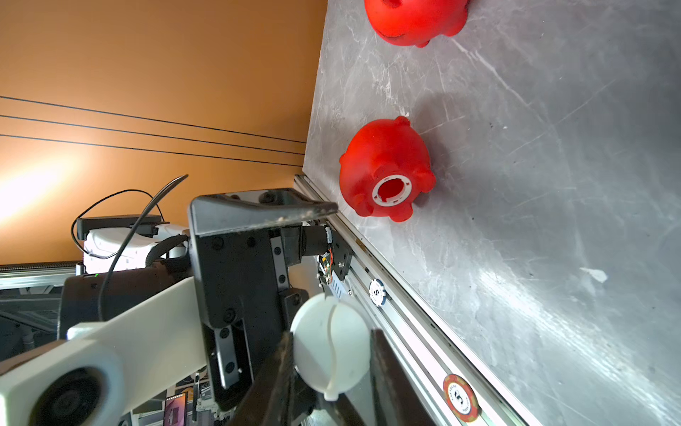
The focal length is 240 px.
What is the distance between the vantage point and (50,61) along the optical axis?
48.4 centimetres

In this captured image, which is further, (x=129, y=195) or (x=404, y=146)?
(x=129, y=195)

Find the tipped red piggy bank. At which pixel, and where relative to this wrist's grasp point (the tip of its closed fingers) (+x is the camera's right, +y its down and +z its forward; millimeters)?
(386, 169), offset (54, -88, 152)

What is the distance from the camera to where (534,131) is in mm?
203

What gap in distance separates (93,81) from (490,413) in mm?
857

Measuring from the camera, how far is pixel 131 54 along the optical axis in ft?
1.722

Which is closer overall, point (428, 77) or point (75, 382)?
point (75, 382)

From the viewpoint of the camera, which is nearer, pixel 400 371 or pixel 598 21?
pixel 400 371

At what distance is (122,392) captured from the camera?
0.106 metres

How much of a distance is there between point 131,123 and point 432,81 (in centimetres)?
66.8

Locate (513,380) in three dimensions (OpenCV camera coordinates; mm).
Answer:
(161, 144, 213)

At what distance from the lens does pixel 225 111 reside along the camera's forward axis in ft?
2.097

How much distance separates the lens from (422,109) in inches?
12.30

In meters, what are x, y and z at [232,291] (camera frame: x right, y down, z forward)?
(-0.060, 0.047, 0.144)

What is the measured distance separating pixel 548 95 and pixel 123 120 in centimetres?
77.6

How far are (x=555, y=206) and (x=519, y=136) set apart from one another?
64 millimetres

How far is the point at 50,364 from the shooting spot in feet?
0.290

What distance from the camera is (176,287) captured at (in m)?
0.142

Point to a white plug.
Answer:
[329, 347]
